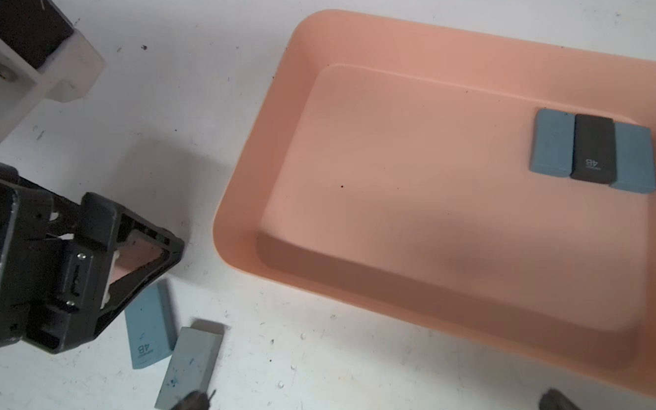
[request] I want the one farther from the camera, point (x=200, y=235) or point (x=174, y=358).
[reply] Point (x=200, y=235)
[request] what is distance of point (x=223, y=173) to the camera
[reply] 26.9 centimeters
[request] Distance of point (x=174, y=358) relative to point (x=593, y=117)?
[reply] 31.4 centimeters
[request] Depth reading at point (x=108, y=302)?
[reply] 18.9 centimeters
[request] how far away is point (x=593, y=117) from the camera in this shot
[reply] 21.1 centimeters
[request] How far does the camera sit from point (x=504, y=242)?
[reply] 20.5 centimeters
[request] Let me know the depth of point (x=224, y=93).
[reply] 29.8 centimeters
